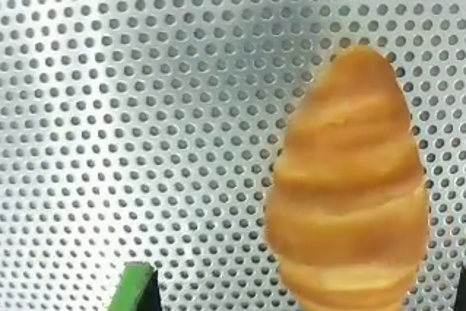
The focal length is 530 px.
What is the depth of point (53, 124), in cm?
22.6
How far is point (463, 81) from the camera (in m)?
0.23
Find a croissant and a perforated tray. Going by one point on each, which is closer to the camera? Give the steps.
Croissant: pixel (345, 193), depth ≈ 20.2 cm
Perforated tray: pixel (32, 130), depth ≈ 22.6 cm
Depths: 20.2 < 22.6
Answer: croissant
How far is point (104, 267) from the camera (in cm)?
25.1
